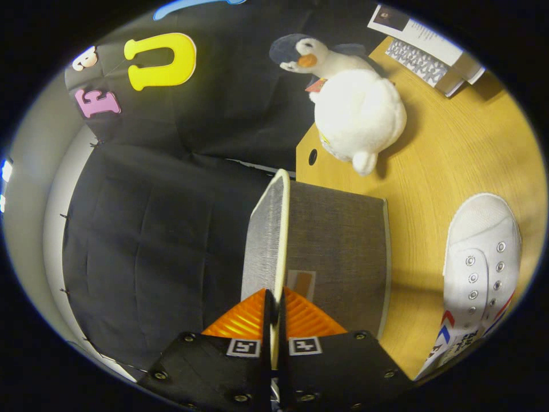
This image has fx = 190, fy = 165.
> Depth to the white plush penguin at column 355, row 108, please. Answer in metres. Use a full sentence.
The white plush penguin at column 355, row 108 is at a depth of 0.197m.
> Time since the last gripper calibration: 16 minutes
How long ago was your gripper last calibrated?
16 minutes ago
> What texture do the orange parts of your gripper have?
Ridged, with raised lines
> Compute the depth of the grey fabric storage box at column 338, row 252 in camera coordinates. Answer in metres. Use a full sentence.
The camera is separated from the grey fabric storage box at column 338, row 252 by 0.177m.
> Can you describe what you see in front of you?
My gripper with orange fingertips is at the edge of a grey fabric box on a wooden table, with a plush penguin and a white shoe nearby and colourful letters on a dark surface.
